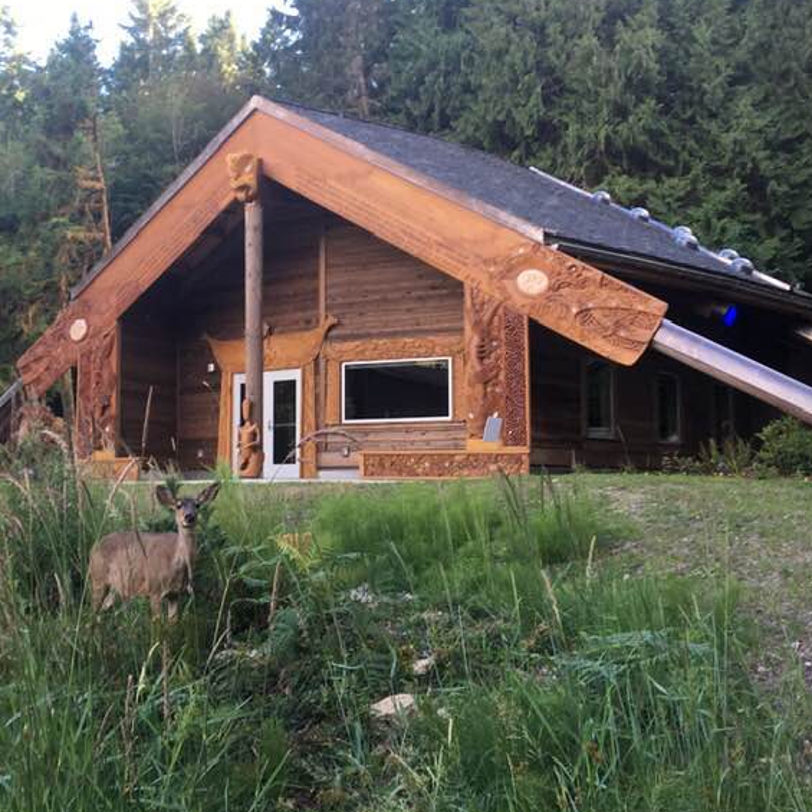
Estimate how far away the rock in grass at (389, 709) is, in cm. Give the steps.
Opposite edges: (368, 711), (415, 704)
Physical size ≈ 15.0 cm
Apparent size = √((415 - 368)² + (711 - 704)²) = 48 px
Focal length ≈ 1080 px
Distance = focal length × physical size / apparent size = 1080 × 15.0 / 48 = 337.5 cm
